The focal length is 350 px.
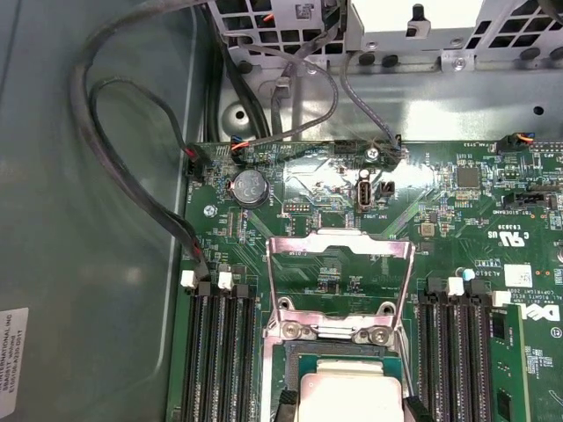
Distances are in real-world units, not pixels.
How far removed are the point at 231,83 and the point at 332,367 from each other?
0.189m

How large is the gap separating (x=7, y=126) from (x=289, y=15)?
153 millimetres

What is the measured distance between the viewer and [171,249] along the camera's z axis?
7.85 inches

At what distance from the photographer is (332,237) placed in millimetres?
145

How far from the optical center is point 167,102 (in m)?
0.192

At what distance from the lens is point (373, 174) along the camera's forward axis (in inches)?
7.87

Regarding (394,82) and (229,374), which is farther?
(394,82)

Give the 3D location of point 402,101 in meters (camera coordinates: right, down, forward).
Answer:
(0.077, -0.073, 0.221)

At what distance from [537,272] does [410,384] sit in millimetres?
89

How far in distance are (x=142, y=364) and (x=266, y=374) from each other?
6.4 cm

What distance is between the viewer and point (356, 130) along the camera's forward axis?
8.63 inches

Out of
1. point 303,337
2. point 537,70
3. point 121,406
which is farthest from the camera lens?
point 537,70

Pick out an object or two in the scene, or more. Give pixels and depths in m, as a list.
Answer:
- cpu cover [339, 242]: 0.146 m

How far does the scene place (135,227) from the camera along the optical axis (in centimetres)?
16.3

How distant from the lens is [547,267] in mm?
180

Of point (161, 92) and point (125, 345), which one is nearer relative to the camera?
point (125, 345)

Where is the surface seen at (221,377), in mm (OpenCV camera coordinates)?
(-33, 88, 187)

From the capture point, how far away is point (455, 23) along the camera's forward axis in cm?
12.4
